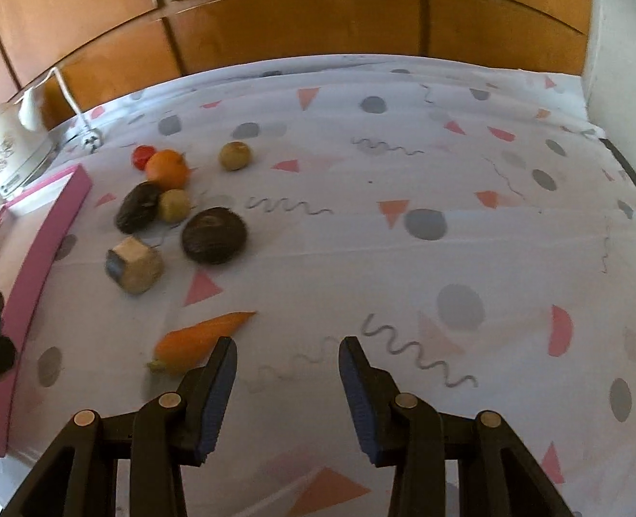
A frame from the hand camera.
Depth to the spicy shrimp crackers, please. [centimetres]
spicy shrimp crackers not found
Please report the distance between the lens and the carrot. [centimetres]
13.4 cm
Am I right that the point at (394, 435) is closer to the camera than the point at (116, 208), or not? Yes or no?
yes
distance the cut block seen at (134, 264) and the point at (127, 70)
[centimetres]
43.0 cm
Find the depth of the point at (198, 483). [centimetres]
9.9 cm
